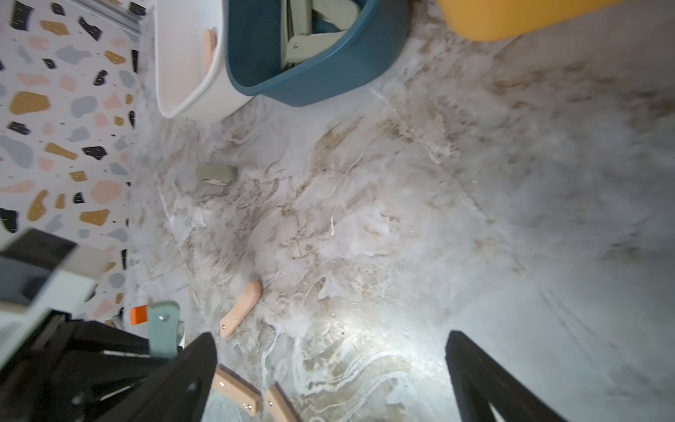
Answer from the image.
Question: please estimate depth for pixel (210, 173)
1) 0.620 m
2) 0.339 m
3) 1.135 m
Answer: 2) 0.339 m

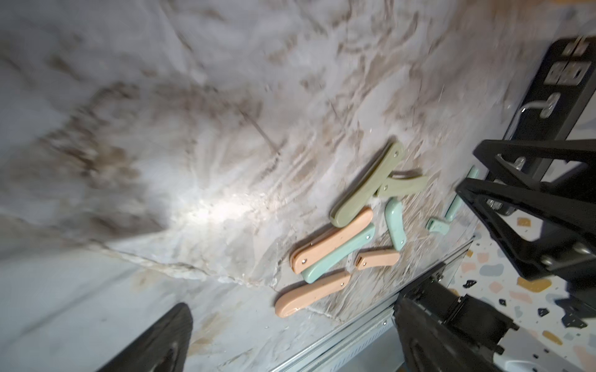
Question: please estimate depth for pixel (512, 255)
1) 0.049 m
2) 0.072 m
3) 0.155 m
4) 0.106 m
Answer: 3) 0.155 m

